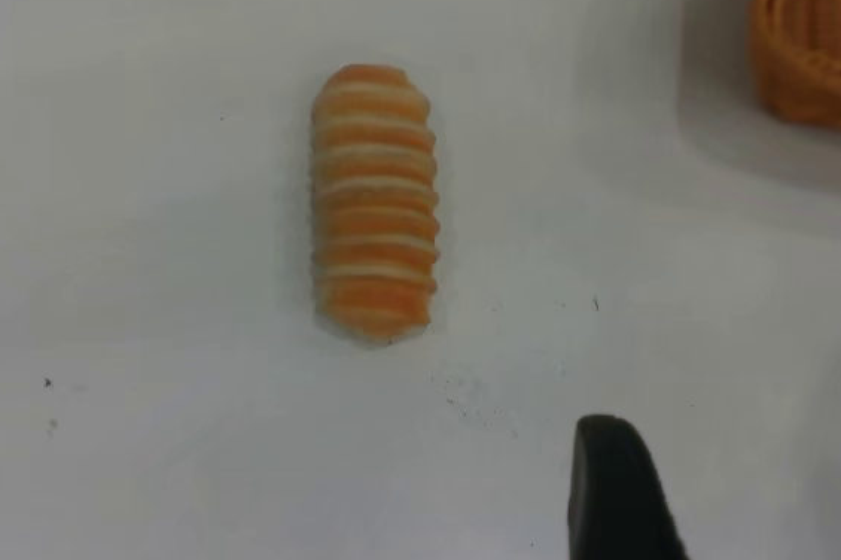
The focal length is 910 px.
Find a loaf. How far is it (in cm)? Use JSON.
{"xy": [372, 201], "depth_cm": 41.2}
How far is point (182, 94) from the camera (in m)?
0.481
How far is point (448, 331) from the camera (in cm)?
44.4
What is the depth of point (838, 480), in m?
0.427
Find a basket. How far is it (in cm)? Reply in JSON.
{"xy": [826, 20], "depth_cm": 50.6}
